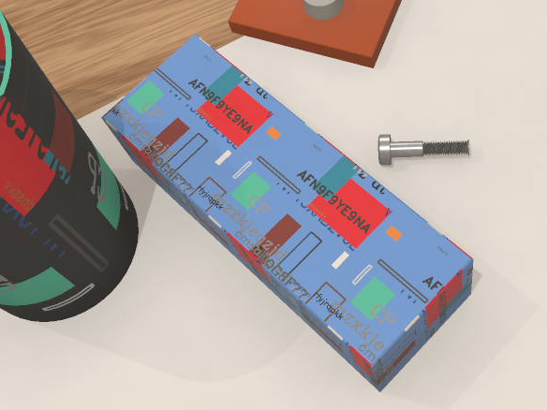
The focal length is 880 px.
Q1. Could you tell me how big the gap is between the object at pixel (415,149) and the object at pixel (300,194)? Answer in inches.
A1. 0.8

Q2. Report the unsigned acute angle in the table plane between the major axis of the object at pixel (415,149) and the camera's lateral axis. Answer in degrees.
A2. 3

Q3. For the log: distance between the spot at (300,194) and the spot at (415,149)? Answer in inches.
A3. 2.9

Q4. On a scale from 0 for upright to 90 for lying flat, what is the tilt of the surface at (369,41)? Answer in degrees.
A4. 90

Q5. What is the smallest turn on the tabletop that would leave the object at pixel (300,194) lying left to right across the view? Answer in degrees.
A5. 46

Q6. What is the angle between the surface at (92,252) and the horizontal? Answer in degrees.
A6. 88

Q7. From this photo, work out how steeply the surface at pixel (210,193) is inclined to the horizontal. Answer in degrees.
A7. 0

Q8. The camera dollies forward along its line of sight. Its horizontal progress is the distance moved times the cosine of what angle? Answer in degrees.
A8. 64

